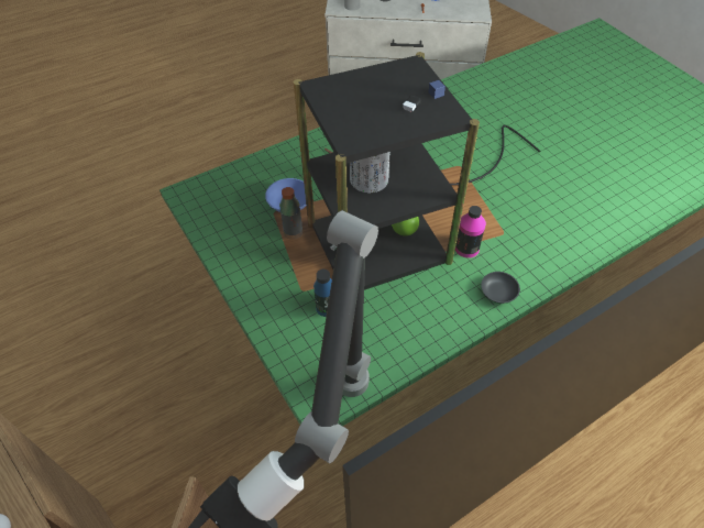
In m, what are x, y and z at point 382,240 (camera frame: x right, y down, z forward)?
(0.076, -0.059, 1.506)

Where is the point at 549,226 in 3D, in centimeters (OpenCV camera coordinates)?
(51.8, -10.0, 155.3)

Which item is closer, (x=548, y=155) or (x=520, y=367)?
(x=520, y=367)

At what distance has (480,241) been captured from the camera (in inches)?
57.22

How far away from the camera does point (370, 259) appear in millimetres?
1469

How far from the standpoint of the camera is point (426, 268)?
146.6 cm

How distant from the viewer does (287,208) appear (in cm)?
144.8

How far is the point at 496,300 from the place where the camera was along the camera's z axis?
1384 mm

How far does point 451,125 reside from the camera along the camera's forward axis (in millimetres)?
1133

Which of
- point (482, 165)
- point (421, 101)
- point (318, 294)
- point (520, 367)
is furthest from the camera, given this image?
point (482, 165)

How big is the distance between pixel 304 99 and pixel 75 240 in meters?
1.785

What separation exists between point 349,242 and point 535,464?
4.788 ft

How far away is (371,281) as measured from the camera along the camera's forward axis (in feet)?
4.687

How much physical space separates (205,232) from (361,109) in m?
0.592

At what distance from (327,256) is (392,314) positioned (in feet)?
0.745

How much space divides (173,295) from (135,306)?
0.146 metres

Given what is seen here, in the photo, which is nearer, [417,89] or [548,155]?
[417,89]

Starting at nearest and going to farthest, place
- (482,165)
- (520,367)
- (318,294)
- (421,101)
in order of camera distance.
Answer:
(520,367) → (421,101) → (318,294) → (482,165)

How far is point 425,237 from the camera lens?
151.1 centimetres

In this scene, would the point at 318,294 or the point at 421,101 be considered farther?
the point at 318,294

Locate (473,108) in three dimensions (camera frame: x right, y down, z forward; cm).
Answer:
(37.8, -48.4, 185.5)

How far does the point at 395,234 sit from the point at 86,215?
1.779 m

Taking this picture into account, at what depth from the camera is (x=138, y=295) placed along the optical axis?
2464 mm
